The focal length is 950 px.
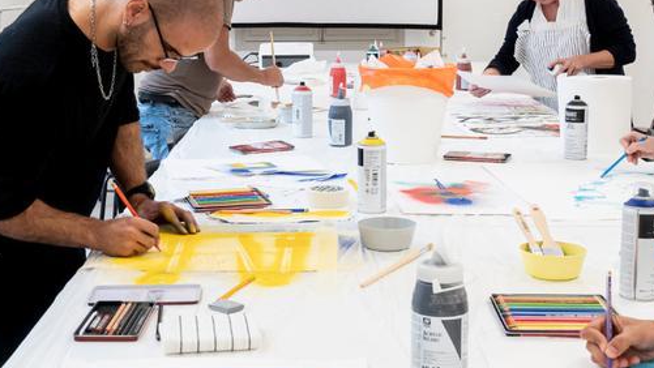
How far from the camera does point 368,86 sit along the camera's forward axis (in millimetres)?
3254

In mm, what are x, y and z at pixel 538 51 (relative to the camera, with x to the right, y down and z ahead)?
(1183, -745, 5308)

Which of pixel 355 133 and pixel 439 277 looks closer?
pixel 439 277

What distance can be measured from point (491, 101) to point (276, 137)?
143 cm

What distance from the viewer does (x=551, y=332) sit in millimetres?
1642

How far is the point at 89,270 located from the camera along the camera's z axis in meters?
1.96

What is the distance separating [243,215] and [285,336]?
81 cm

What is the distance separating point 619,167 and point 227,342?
1.90 m

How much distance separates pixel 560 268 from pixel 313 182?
3.51 ft

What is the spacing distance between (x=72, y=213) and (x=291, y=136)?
172 cm

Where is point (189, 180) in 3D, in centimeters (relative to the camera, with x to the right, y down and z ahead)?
(-41, -1, 283)

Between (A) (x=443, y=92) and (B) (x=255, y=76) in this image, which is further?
(B) (x=255, y=76)

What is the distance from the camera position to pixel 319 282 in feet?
6.24

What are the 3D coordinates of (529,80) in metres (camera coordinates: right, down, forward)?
(1.21, -0.62, 5.67)

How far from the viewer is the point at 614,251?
7.03ft

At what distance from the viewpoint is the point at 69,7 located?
6.41ft

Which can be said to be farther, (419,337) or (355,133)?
(355,133)

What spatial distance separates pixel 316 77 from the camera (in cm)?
550

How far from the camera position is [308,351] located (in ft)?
5.12

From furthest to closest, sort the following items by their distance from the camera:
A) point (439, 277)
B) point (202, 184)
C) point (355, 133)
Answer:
point (355, 133), point (202, 184), point (439, 277)

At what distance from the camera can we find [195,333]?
1547mm

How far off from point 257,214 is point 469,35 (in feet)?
20.1

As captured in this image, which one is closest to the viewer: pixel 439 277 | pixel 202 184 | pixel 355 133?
pixel 439 277
